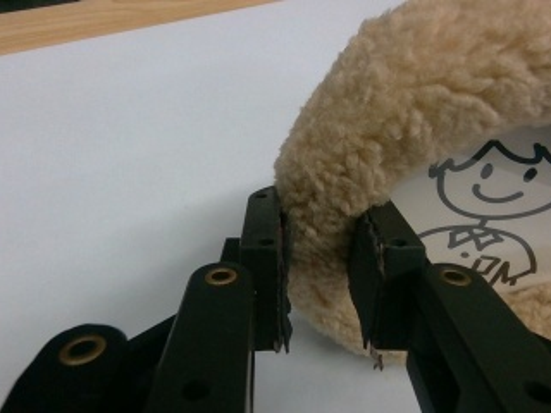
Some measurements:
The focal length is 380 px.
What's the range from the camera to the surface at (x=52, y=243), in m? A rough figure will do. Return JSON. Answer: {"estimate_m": 0.17}
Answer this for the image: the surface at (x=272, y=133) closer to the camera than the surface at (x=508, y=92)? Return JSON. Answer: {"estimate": false}
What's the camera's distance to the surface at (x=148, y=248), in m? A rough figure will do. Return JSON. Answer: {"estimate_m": 0.17}
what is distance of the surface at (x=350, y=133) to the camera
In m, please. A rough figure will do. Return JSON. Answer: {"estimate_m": 0.09}
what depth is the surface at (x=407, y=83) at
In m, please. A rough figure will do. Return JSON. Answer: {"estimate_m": 0.08}
